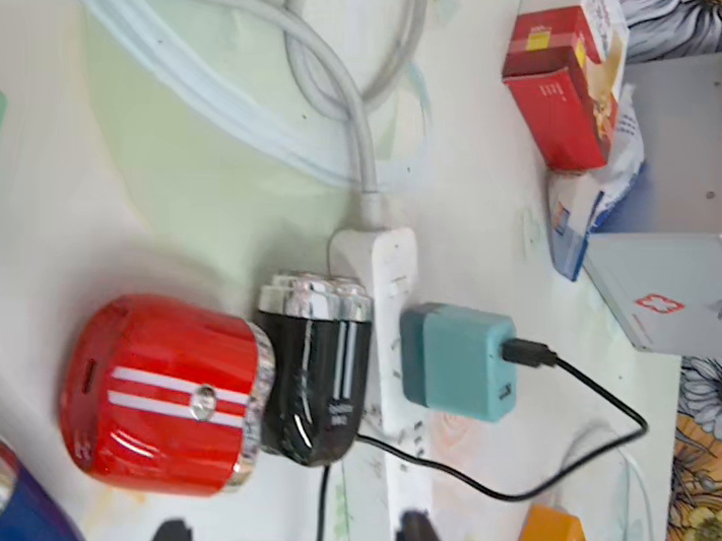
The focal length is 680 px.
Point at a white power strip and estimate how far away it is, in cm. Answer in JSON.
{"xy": [388, 486], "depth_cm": 30.9}
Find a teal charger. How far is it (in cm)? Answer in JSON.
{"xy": [462, 381], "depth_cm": 29.6}
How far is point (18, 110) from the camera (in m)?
0.207
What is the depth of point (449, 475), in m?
0.402
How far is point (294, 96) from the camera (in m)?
0.305
